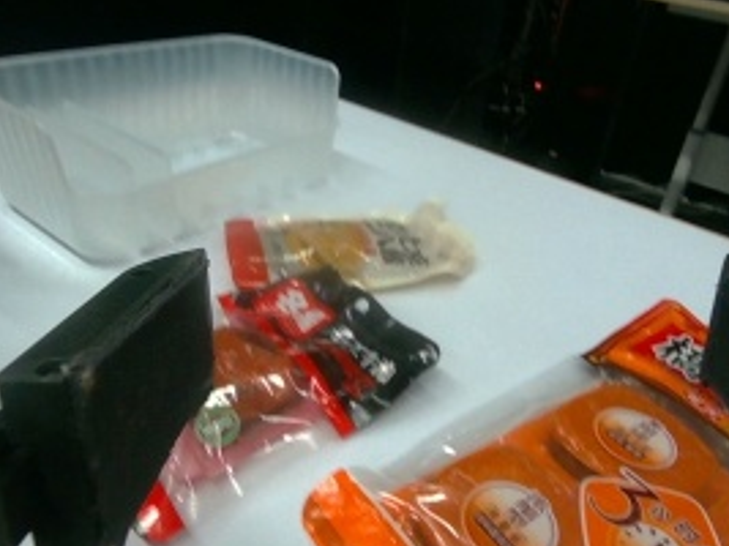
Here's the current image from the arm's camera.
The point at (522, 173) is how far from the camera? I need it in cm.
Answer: approx. 55.8 centimeters
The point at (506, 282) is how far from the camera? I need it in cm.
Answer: approx. 39.6 centimeters
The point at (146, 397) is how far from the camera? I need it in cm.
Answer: approx. 7.4 centimeters
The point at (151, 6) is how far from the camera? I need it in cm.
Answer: approx. 124.0 centimeters
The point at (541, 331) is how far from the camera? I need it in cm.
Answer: approx. 35.2 centimeters
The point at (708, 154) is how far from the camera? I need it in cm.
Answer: approx. 161.0 centimeters
